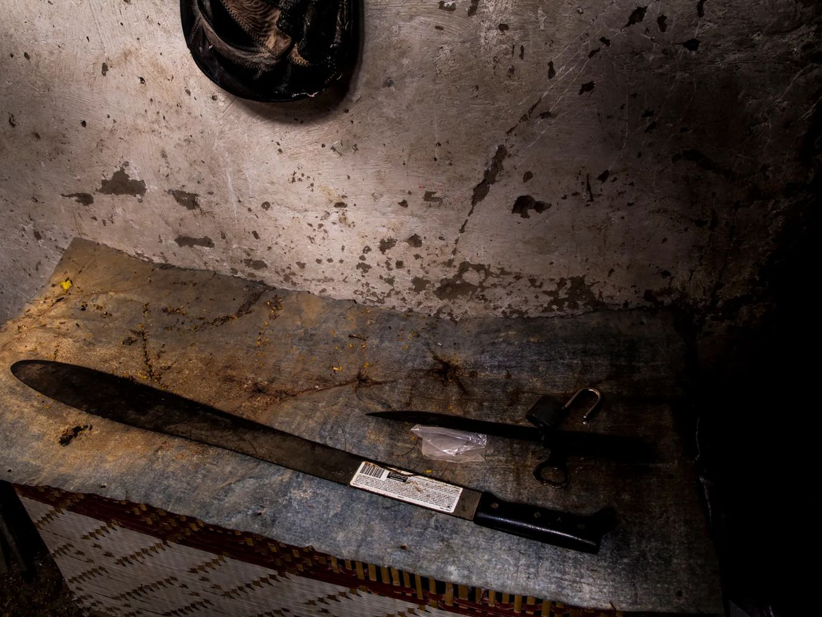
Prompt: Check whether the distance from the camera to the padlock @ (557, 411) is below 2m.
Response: Yes

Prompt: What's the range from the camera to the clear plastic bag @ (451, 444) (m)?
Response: 0.676m

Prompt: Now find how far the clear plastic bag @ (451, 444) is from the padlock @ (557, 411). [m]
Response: 0.104m

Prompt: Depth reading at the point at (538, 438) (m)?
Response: 0.656m

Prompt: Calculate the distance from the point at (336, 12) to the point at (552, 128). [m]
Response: 0.232m

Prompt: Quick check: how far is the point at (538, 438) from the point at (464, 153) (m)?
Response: 0.290m

